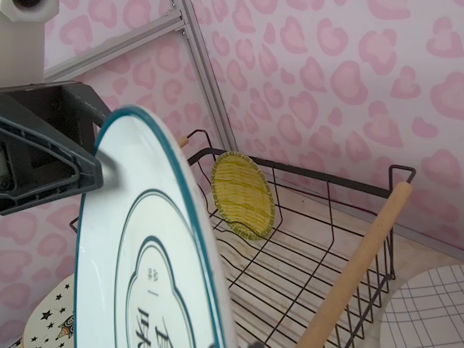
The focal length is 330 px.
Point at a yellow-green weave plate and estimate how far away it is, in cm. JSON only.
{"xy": [243, 197], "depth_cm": 67.0}
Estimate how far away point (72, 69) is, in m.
0.640
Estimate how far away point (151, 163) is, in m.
0.135
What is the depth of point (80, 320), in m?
0.209
